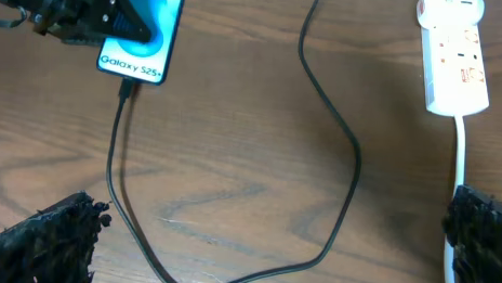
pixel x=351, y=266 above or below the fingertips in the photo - Below.
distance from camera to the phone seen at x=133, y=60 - 16 in.
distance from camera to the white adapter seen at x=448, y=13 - 16 in.
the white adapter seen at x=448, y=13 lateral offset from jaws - 8 in to the right.
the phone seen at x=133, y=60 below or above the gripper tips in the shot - Above.
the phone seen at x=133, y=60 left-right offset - 6 in to the left.
